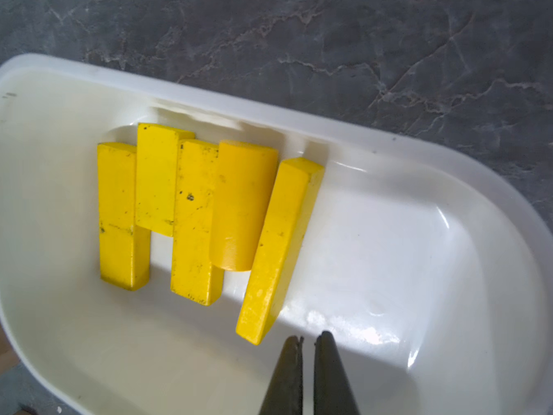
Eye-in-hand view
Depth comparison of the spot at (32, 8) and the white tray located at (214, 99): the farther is the spot at (32, 8).
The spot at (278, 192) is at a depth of 0.127 m.
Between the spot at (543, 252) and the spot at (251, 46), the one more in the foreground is the spot at (543, 252).
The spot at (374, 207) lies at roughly 0.138 m from the camera.
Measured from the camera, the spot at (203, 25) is 0.161 m away.
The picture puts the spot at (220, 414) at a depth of 0.161 m.
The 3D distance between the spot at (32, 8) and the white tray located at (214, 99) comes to 0.218 m.
